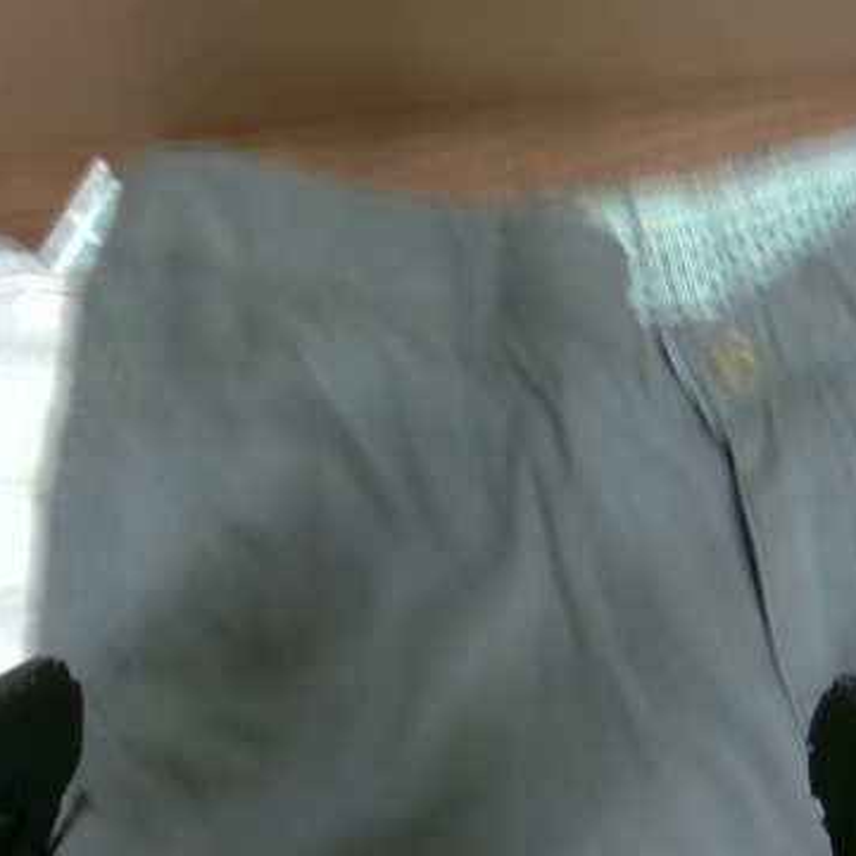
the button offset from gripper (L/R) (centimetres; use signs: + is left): -10
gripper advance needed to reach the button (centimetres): 19
